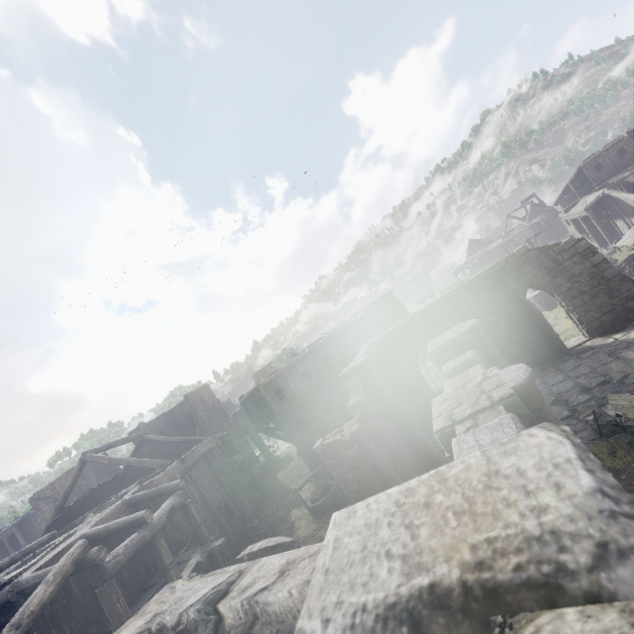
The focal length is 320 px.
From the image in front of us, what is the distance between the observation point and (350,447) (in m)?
10.4

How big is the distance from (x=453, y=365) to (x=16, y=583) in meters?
13.2

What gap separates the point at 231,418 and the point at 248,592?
36.1 m

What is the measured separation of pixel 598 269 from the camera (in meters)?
16.0

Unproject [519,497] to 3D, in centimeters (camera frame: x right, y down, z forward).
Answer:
(36, 32, 57)

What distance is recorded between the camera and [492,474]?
0.66 metres

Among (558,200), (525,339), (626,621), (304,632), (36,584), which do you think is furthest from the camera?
(558,200)

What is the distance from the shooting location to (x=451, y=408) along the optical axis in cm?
515

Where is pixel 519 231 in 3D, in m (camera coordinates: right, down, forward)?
(35.01, -14.81, 54.78)

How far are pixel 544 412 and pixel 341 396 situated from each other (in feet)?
66.3

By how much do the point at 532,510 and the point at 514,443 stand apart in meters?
0.19

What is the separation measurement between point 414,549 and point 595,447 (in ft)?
44.8

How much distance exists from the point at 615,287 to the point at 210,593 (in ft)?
70.5

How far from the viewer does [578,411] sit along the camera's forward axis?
12391mm

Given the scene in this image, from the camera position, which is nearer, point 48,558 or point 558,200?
point 48,558

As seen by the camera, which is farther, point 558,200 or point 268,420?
point 558,200

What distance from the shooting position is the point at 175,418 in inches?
1377

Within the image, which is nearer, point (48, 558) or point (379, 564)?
point (379, 564)

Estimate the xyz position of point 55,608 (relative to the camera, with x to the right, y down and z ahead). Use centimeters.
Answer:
(-756, 845, 918)

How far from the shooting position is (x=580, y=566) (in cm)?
42

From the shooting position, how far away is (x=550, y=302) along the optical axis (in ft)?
95.1

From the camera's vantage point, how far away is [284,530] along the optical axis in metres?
17.0

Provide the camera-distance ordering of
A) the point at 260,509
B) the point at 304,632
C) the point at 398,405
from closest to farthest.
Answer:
the point at 304,632 < the point at 398,405 < the point at 260,509
